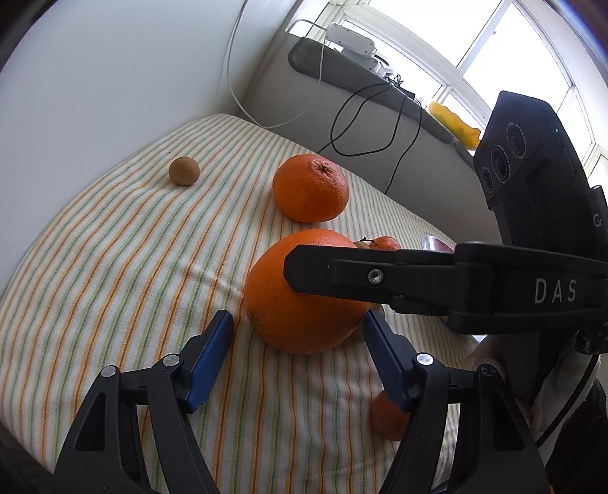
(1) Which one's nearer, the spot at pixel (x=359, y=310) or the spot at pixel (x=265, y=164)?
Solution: spot at pixel (x=359, y=310)
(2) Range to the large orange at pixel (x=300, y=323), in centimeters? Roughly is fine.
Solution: 10
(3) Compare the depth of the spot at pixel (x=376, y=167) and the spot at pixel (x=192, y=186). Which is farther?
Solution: spot at pixel (x=376, y=167)
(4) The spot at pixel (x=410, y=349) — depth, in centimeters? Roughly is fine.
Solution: 8
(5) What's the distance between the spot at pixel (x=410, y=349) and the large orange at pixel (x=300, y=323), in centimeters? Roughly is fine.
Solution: 5
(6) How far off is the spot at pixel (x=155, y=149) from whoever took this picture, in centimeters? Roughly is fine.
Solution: 19
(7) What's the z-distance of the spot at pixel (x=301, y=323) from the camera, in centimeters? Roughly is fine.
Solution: 10
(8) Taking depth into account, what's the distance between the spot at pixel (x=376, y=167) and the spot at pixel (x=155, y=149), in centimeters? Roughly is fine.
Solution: 46
